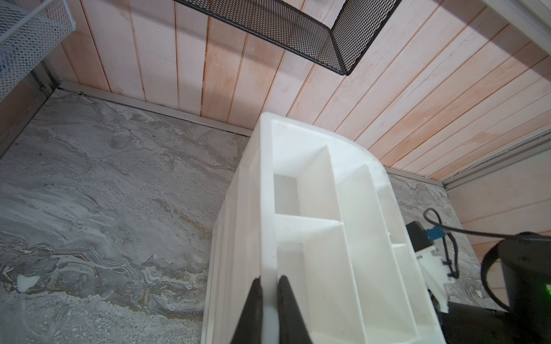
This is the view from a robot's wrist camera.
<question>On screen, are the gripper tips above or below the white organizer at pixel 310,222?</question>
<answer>Below</answer>
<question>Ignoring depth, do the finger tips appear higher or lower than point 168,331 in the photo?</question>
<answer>Higher</answer>
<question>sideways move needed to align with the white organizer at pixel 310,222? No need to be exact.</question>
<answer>3 cm to the right</answer>
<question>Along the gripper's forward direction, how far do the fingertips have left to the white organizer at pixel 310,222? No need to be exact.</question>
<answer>Around 6 cm</answer>
